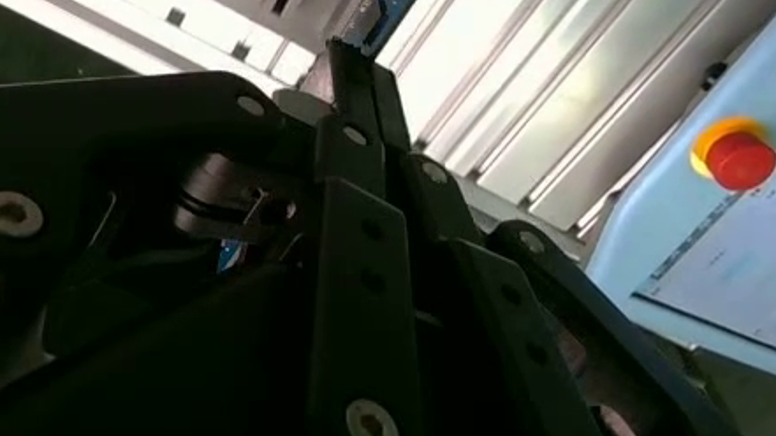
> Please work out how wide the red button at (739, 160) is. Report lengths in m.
Probably around 0.031 meters.
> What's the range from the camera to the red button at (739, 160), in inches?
13.3 inches or so.
